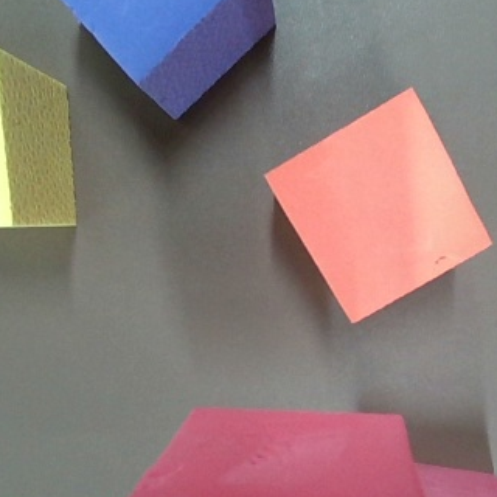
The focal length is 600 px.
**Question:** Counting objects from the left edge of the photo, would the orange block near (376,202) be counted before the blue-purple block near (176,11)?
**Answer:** no

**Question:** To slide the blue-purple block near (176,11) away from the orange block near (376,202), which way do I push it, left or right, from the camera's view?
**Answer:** left

